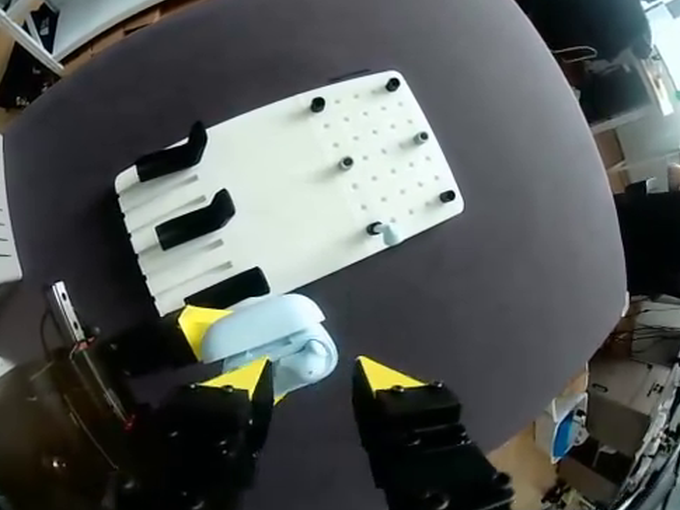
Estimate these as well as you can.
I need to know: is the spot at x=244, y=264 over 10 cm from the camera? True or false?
true

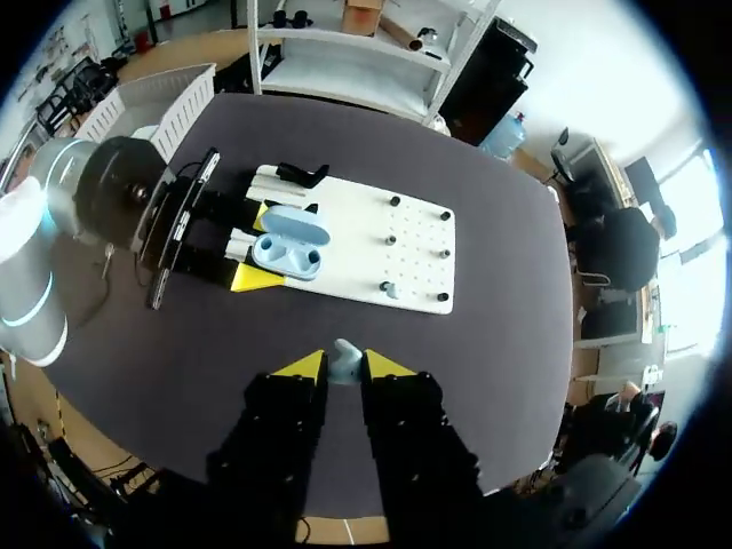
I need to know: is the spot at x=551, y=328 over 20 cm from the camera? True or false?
true

